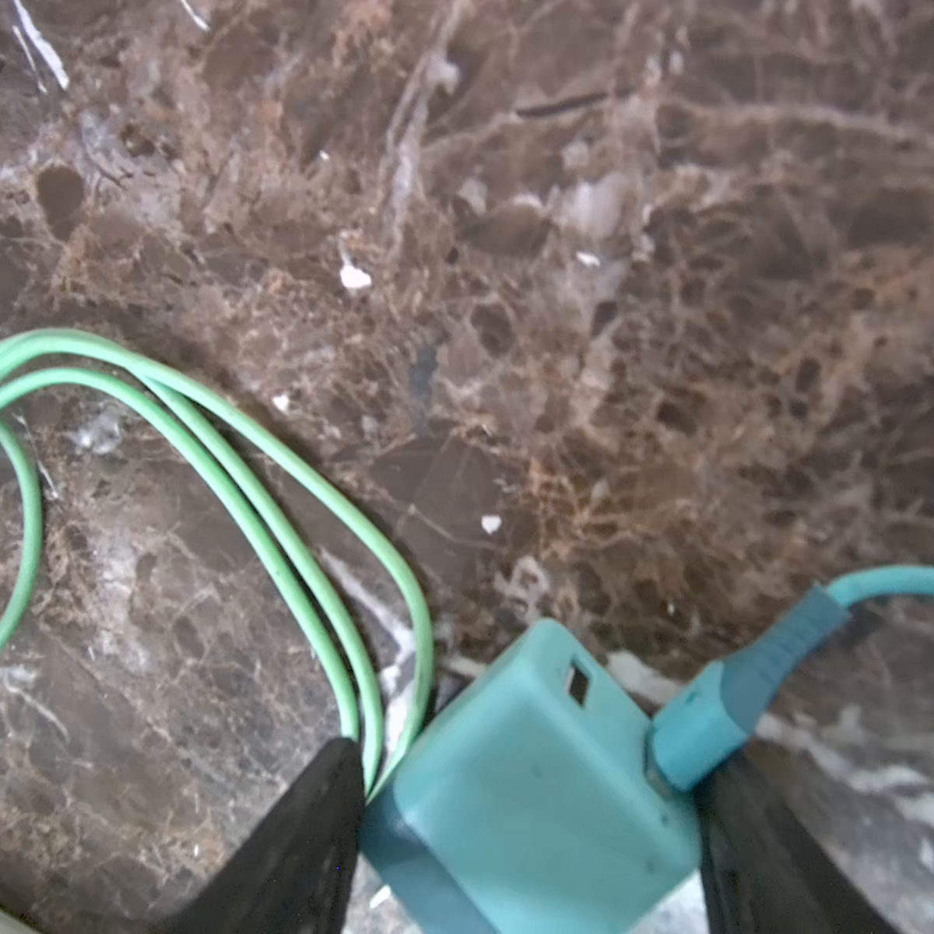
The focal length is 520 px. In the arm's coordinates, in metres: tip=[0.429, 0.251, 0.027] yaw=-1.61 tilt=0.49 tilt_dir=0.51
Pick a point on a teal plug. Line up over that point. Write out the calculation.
Teal plug: pixel (535, 776)
Where the gripper would land: (530, 762)
Error right in the image ≈ 0.006 m
Error up in the image ≈ 0.010 m (measured parallel to the ground, though from here the point appears below the landing spot)
Image right, in the arm's axes = (cos(yaw), sin(yaw)) = (cos(-1.61), sin(-1.61)) = (-0.039, -0.999)
Image up, in the arm's axes = (-sin(yaw), cos(yaw)) = (0.999, -0.039)
Move = error right * image right + error up * image up = 0.006 * (-0.039, -0.999) + 0.010 * (0.999, -0.039) = (0.010, -0.006) m
Target = tip + move = (0.429, 0.251) + (0.010, -0.006) = (0.439, 0.245) m
Length of the move = sqrt(0.010^2 + (-0.006)^2) = 0.012 m
Lined up before moving (within 0.02 m)? 0.012 < 0.02, so yes
